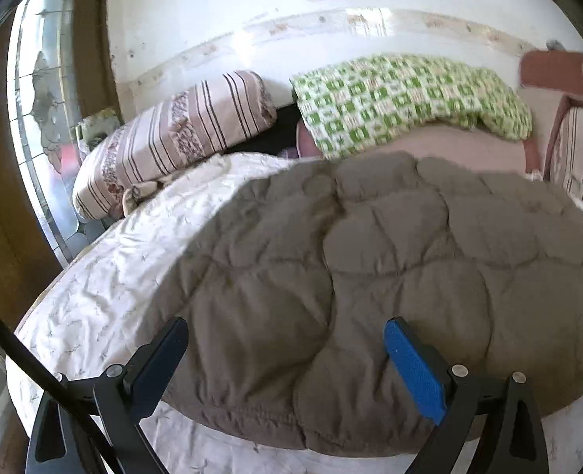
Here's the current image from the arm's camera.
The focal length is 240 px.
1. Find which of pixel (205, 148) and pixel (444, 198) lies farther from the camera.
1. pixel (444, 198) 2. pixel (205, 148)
2. pixel (205, 148)
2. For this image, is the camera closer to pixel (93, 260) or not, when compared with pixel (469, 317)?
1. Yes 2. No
2. No
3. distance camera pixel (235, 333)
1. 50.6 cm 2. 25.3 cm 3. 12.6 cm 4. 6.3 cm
3. 12.6 cm
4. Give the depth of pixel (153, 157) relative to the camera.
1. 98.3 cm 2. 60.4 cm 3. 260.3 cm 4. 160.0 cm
2. 60.4 cm
